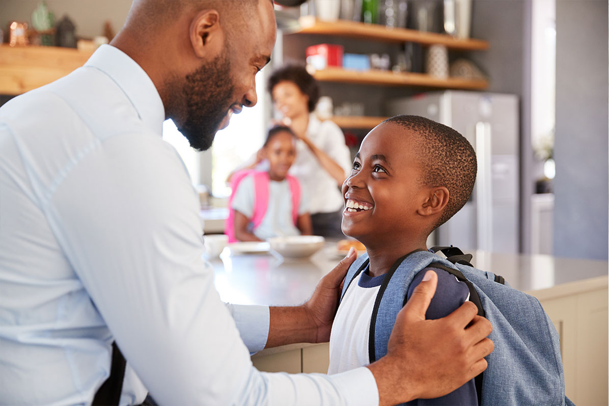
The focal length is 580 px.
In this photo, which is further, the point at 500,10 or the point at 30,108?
the point at 500,10

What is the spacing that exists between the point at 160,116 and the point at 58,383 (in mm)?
417

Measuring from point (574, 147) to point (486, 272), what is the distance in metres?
2.43

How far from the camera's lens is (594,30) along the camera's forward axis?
10.1 ft

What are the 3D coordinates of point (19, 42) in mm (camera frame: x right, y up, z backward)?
(-1820, 1023, -3668)

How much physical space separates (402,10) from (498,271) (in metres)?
3.91

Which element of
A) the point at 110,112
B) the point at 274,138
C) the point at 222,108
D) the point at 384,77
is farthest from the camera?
the point at 384,77

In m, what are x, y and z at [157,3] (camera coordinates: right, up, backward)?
(-0.22, 0.30, -0.88)

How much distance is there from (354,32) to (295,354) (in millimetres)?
3809

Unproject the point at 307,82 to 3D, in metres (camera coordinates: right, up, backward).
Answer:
(0.02, 0.68, -3.28)

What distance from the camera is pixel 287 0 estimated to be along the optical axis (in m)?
2.31

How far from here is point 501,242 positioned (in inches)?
204

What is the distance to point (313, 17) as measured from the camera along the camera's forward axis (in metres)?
4.36

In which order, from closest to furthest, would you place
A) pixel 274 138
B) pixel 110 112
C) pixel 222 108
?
pixel 110 112
pixel 222 108
pixel 274 138

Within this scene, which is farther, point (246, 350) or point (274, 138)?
point (274, 138)

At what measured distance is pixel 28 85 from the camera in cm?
372

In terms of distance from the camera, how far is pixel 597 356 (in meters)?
1.59

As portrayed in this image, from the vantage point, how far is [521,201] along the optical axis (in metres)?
5.38

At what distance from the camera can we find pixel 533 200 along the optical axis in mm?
5387

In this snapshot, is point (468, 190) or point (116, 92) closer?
point (116, 92)

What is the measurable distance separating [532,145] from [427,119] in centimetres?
477

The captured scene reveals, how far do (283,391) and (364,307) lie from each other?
26cm

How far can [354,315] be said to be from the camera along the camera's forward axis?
1.00m
